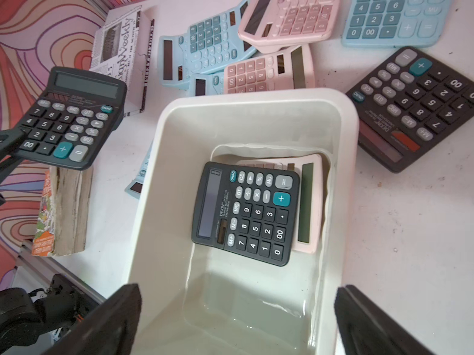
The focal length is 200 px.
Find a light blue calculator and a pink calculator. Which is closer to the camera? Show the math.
Light blue calculator: pixel (210, 47), depth ≈ 39.7 cm
Pink calculator: pixel (279, 24), depth ≈ 32.7 cm
Compare the depths: 32.7 < 39.7
Closer: pink calculator
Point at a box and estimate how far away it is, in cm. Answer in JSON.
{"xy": [230, 308], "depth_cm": 31.8}
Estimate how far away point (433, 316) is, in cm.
22.7
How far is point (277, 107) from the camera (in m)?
0.201
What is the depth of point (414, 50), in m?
0.273
